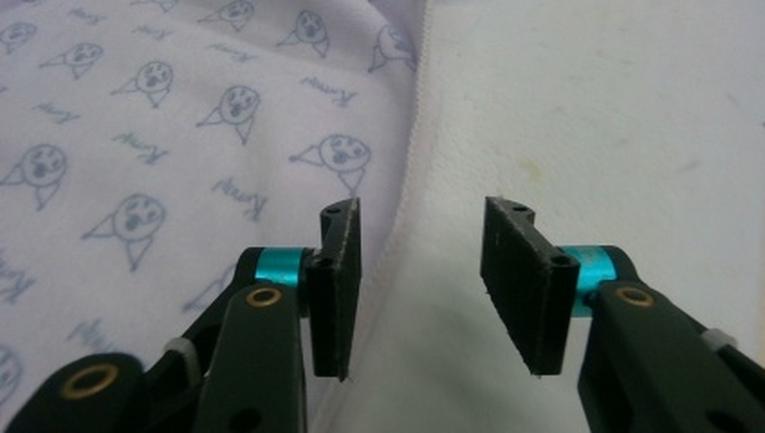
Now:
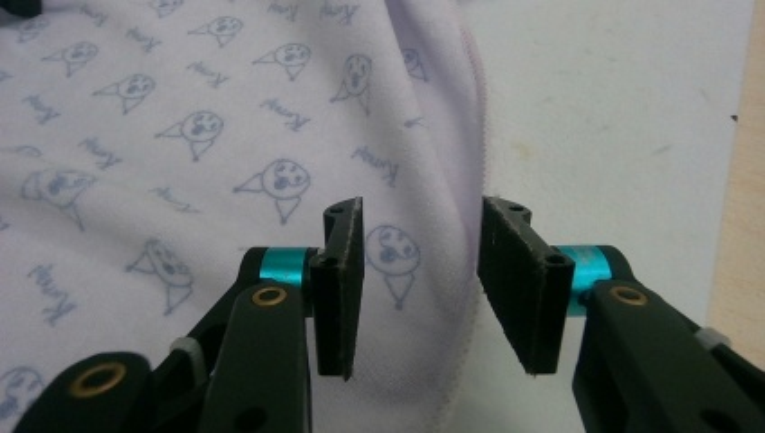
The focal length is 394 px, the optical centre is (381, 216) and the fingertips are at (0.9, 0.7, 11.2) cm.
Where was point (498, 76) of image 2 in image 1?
[502, 84]
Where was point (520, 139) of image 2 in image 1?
[529, 157]
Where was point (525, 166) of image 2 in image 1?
[536, 189]
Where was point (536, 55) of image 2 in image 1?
[543, 58]
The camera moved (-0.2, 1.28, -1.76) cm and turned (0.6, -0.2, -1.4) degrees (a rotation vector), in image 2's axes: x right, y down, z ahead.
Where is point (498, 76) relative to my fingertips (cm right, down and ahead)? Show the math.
Same point in image 1: (502, 84)
Lens distortion: small
Without the rotation = (502, 84) rotated by (-0.6, 0.2, 1.4) degrees = (506, 91)
Parallax in y = 91 − 76 = 15 px
Pixels from centre = 91 − 216 = -125 px
Depth = (focal length × move down − pixels from centre × move ahead) / parallax = (394 × 1.28 − (-125) × (-1.76)) / 15 = (504.32 − 220) / 15 = 284.32 / 15 = 19.0 cm
Right of the camera = (x − centre x) × depth / focal length = (498 − 381) × 19.0 / 394 = 5.6 cm
Down from the camera = (y − centre y) × depth / focal length = (76 − 216) × 19.0 / 394 = -6.8 cm
From the fingertips = (right, down, depth) − fingertips = (5.6, -6.8, 19.0) − (0.9, 0.7, 11.2) = (4.7, -7.5, 7.8) cm
Between the fingers? no
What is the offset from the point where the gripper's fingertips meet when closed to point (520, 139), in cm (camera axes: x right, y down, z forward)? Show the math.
Same point in image 1: (529, 157)
Lens distortion: small
Without the rotation = (529, 157) rotated by (-0.6, 0.2, 1.4) degrees = (532, 165)
Parallax in y = 165 − 139 = 26 px
Pixels from centre = 165 − 216 = -51 px
Depth = (focal length × move down − pixels from centre × move ahead) / parallax = (394 × 1.28 − (-51) × (-1.76)) / 26 = (504.32 − 89.76) / 26 = 414.56 / 26 = 15.9 cm
Right of the camera = (x − centre x) × depth / focal length = (520 − 381) × 15.9 / 394 = 5.6 cm
Down from the camera = (y − centre y) × depth / focal length = (139 − 216) × 15.9 / 394 = -3.1 cm
From the fingertips = (right, down, depth) − fingertips = (5.6, -3.1, 15.9) − (0.9, 0.7, 11.2) = (4.7, -3.8, 4.7) cm
Between the fingers? no
